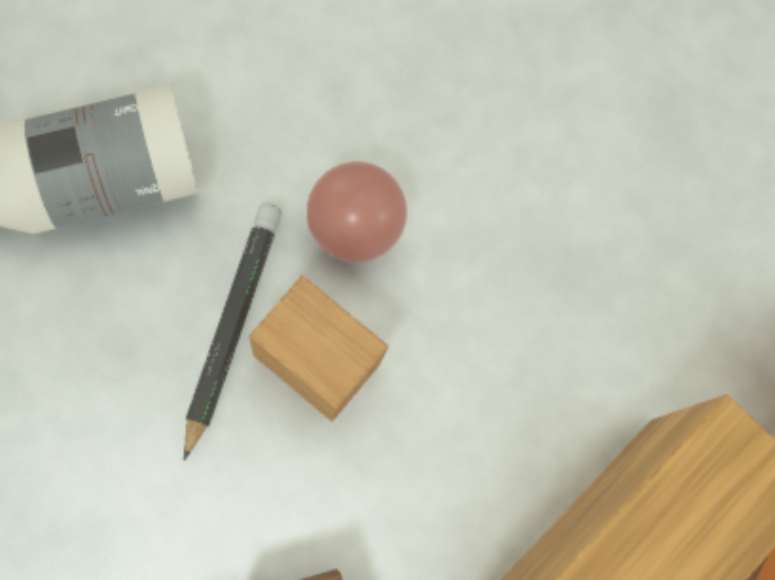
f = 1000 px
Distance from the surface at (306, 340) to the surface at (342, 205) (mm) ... 58 millimetres
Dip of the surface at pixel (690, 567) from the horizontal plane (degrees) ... 0°
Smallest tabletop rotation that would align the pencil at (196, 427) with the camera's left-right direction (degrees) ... 73°
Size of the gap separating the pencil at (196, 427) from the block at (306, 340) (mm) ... 8 millimetres
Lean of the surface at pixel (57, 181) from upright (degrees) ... 56°
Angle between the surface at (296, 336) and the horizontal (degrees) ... 0°
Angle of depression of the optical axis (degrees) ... 75°
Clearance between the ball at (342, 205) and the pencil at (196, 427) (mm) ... 14 millimetres
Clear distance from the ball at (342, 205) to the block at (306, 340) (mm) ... 20 millimetres
